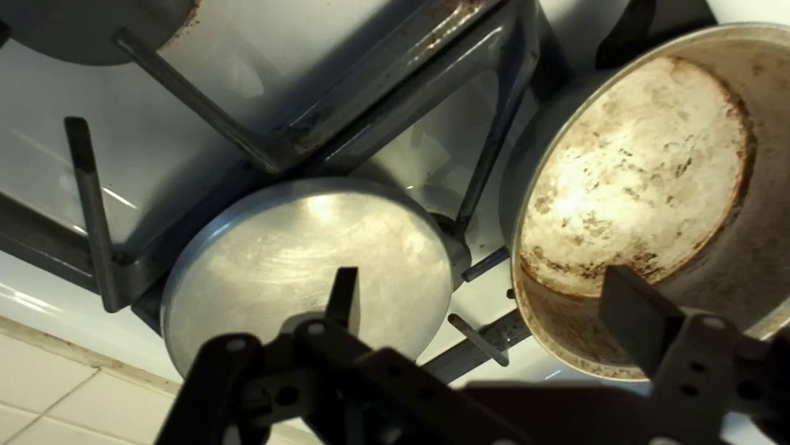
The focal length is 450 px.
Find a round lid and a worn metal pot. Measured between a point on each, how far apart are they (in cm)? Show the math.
Round lid: pixel (313, 226), depth ≈ 21.1 cm
Worn metal pot: pixel (645, 186), depth ≈ 25.9 cm
Offset across the image ≈ 18.2 cm
Depth offset = 25.9 - 21.1 = 4.8 cm
Distance = √(offset across the image² + depth offset²) = √(18.2² + 4.8²) = 18.8 cm
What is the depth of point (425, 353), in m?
0.370
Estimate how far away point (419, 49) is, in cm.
19.5
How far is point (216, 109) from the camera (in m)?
0.175
